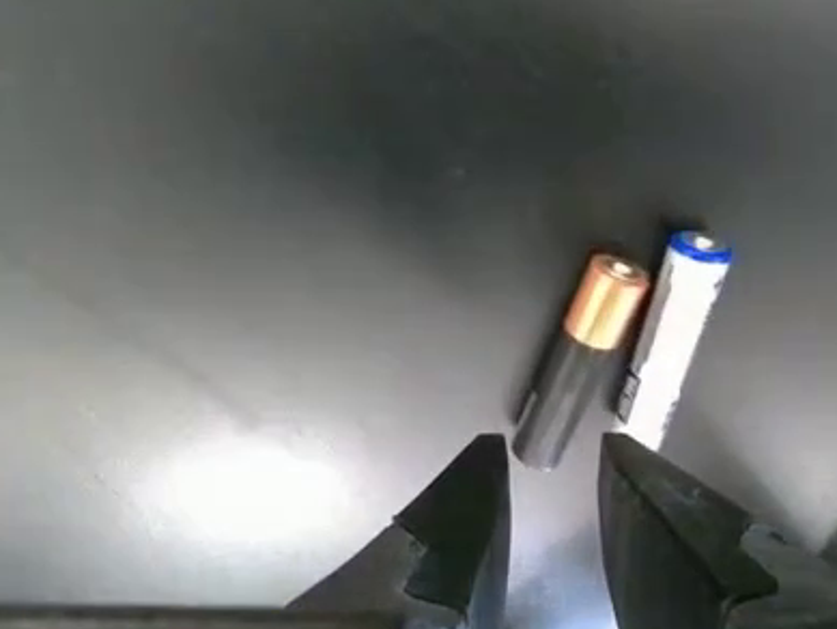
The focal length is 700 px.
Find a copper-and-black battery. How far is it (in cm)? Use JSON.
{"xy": [614, 285], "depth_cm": 11.1}
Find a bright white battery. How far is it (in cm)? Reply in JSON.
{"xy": [696, 266], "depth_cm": 10.9}
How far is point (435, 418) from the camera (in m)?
0.139
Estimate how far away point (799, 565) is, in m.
0.065
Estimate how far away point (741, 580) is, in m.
0.063
